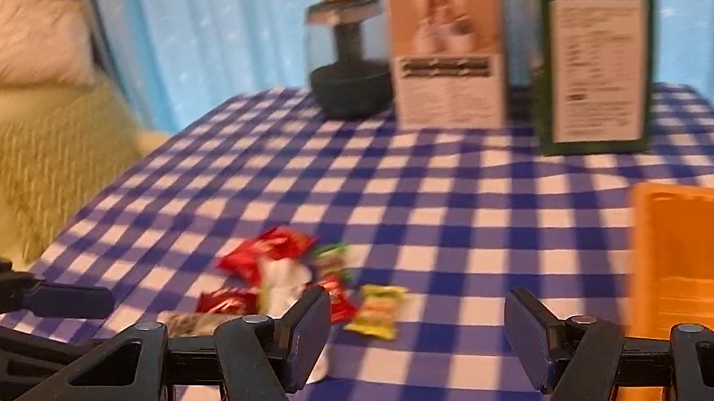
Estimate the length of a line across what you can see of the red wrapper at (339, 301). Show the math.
Real span: about 3.6 cm
Edge pixels: (331, 274), (346, 321)
Span in the image = sqrt((346 - 331)^2 + (321 - 274)^2) = 49 px
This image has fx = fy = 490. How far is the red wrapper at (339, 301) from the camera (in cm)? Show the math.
Depth = focal length * real span / span in the image = 490 * 3.6 / 49 = 36.0 cm
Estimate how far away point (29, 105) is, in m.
1.01
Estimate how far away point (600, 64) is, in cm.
45.8
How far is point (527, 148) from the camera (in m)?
0.53
